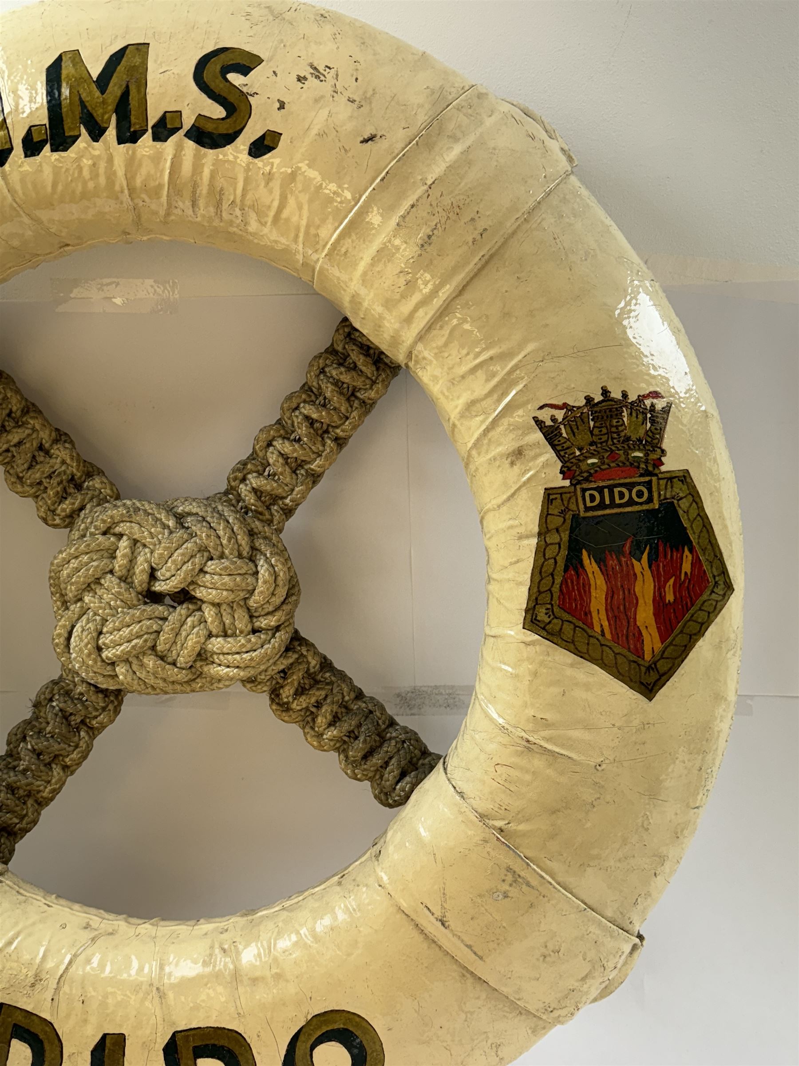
From where the picture was taken, the point at <768, 882> is about 1010mm away.
The 3D distance between the woven rope knot seen at <172, 597> and the naval crest badge seen at <622, 544> comes to 305mm.
The point at <327, 563> and the braided rope seen at <311, 425> are 120mm apart.
The real-world distance between the point at <768, 882> and the point at <771, 360> is approximately 381mm.
The woven rope knot seen at <172, 597> appears at a camera distance of 922mm.
